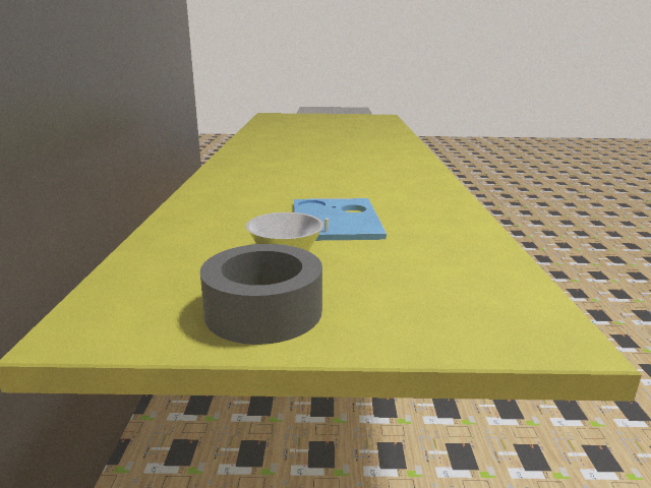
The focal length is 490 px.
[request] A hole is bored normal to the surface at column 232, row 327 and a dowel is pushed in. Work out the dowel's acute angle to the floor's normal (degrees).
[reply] 90 degrees
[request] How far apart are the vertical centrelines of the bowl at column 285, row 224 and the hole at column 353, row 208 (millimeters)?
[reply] 187 mm
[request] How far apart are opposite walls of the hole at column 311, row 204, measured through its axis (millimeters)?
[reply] 44 mm
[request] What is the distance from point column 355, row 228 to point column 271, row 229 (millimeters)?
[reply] 122 mm
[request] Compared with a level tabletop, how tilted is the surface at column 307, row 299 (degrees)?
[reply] 90 degrees
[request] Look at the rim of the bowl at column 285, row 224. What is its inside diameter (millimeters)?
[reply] 85 mm
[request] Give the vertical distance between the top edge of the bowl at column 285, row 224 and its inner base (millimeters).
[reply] 35 mm
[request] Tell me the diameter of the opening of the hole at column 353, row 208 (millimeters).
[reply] 39 mm
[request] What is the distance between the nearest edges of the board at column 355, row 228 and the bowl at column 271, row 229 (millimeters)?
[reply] 20 mm
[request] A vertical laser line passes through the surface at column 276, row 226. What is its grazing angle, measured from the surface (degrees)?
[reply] 28 degrees
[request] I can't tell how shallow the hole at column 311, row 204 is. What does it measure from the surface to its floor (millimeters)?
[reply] 5 mm
